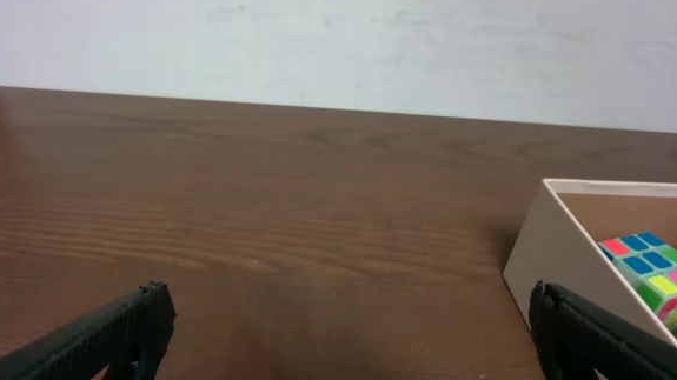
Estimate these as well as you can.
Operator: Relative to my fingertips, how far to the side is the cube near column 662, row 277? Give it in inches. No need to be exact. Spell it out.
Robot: right nine inches
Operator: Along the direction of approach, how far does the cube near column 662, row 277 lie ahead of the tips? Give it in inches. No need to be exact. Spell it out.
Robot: five inches
